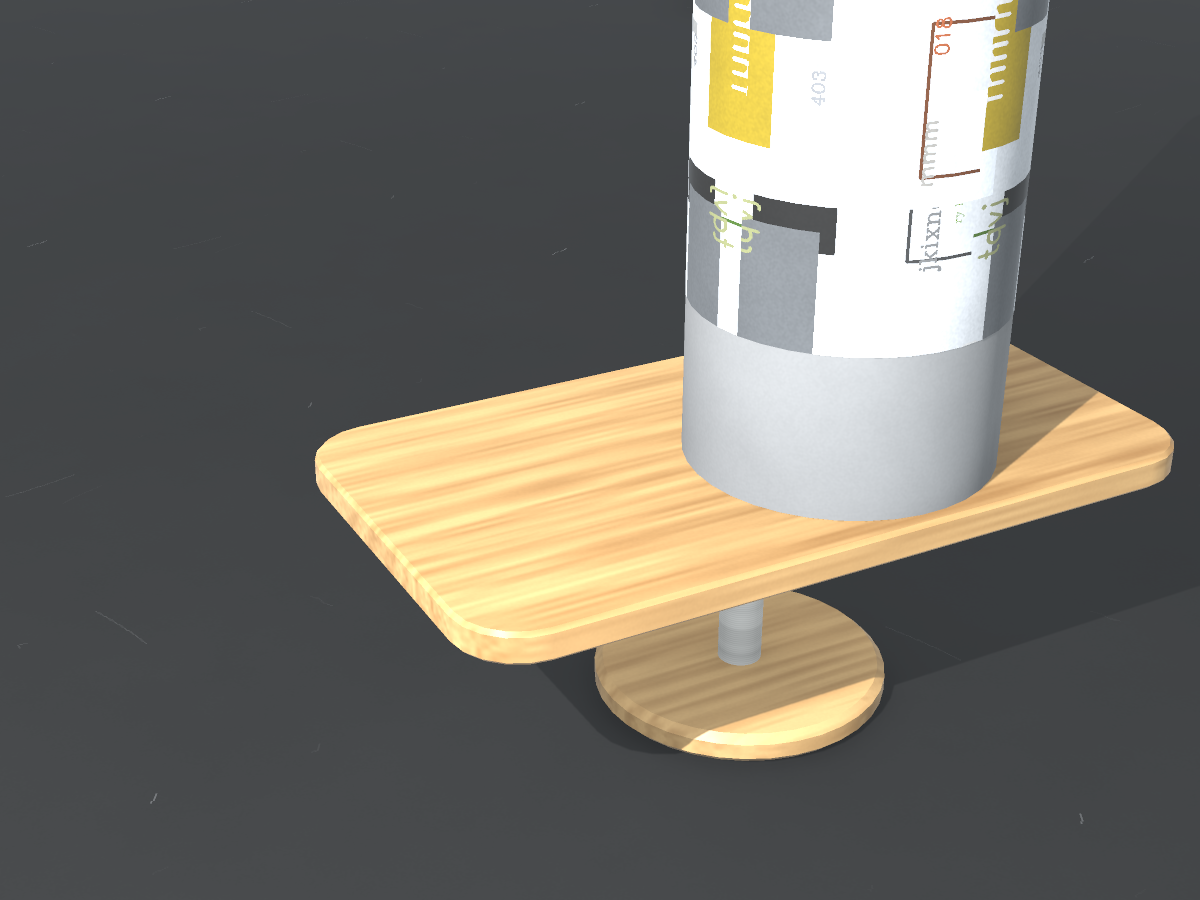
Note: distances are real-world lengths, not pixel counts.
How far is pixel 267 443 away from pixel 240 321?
0.106 metres

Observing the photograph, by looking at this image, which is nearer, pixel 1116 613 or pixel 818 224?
pixel 818 224

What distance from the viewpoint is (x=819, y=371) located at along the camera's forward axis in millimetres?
400

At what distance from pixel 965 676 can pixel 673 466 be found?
106 millimetres

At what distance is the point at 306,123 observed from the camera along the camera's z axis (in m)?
0.923

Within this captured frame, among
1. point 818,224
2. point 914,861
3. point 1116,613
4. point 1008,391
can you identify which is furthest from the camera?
point 1116,613

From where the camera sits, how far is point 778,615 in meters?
0.495

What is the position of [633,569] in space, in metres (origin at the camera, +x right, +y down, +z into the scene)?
(0.007, 0.026, 0.396)

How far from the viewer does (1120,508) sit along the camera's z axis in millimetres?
566

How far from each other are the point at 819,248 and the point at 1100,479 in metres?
0.100

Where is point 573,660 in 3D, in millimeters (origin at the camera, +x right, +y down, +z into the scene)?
(-7, 56, 489)

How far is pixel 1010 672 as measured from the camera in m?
0.485

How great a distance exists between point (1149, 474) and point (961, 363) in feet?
0.232

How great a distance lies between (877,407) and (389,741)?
149 mm

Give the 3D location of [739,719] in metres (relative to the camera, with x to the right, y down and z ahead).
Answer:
(0.034, 0.066, 0.452)

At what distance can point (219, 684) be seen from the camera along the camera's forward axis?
47.8 centimetres

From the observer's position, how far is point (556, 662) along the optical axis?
0.488 metres

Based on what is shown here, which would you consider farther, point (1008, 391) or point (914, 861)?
point (1008, 391)

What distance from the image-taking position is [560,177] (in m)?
0.849

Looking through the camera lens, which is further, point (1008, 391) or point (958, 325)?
point (1008, 391)

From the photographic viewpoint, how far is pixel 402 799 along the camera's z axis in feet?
1.429

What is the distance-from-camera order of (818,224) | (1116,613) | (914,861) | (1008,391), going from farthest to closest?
(1116,613) → (1008,391) → (914,861) → (818,224)

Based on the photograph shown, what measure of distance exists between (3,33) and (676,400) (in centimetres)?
74.9
